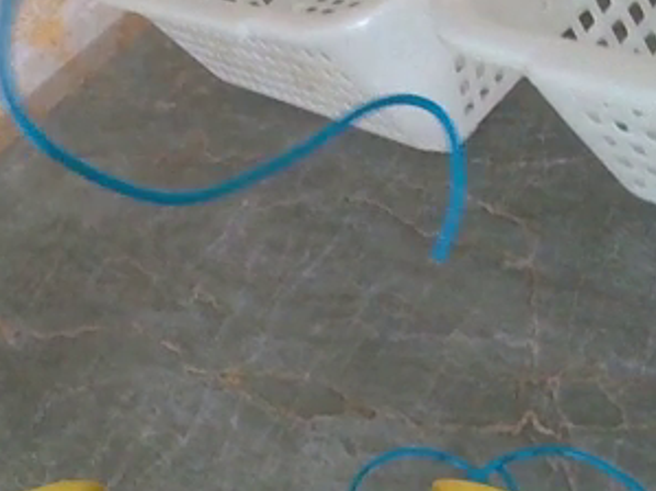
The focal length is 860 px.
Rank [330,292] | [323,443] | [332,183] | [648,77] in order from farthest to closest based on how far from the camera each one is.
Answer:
[332,183] → [330,292] → [323,443] → [648,77]

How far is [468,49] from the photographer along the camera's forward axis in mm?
252

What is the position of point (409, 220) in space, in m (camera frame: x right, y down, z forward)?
(0.034, -0.011, 0.369)

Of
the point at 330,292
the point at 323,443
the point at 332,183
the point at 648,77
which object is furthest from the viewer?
the point at 332,183

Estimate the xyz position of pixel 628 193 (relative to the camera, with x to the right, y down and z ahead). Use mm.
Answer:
(111, -20, 327)

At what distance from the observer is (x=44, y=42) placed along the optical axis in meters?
0.66

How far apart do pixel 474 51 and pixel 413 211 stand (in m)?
0.13

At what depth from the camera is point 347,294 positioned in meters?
0.35

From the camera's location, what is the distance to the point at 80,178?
1.690ft

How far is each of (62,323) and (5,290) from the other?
0.07 metres

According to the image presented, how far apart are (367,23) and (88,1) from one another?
1.486ft

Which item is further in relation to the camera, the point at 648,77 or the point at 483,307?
the point at 483,307

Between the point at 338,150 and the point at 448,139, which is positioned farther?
the point at 338,150

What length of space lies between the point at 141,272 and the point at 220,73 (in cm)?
13.0

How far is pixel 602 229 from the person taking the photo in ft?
1.06

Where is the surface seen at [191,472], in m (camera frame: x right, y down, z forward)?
(-0.052, 0.086, 0.329)

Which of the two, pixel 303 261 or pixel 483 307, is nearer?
pixel 483 307

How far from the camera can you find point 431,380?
311mm

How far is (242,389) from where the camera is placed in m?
0.34

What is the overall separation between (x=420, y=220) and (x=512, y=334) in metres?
0.07

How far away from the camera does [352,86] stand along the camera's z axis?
0.35 m

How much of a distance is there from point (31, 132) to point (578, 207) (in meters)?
0.40

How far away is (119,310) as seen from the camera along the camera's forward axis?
413 mm
